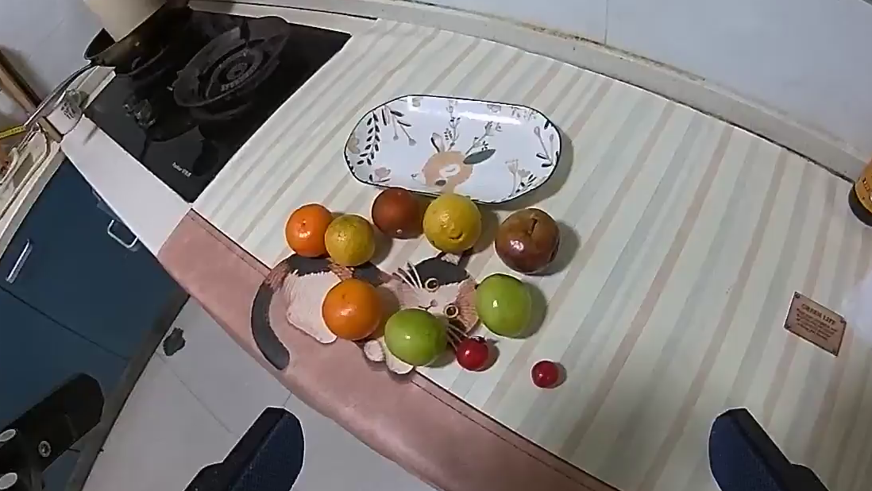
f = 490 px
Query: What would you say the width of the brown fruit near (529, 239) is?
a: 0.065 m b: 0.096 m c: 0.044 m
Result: a
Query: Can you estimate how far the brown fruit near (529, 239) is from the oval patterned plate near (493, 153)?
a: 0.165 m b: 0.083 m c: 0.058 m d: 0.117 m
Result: a
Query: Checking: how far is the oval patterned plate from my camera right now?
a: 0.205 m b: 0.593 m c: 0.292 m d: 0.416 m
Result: b
